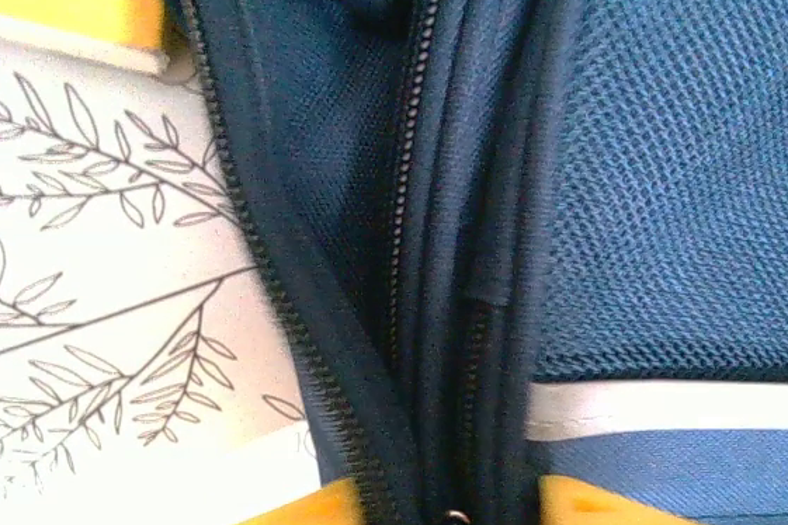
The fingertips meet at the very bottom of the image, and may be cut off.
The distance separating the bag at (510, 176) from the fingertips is 5.5 centimeters.
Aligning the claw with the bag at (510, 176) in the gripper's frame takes 0.8 centimeters to the right and 5.2 centimeters up.
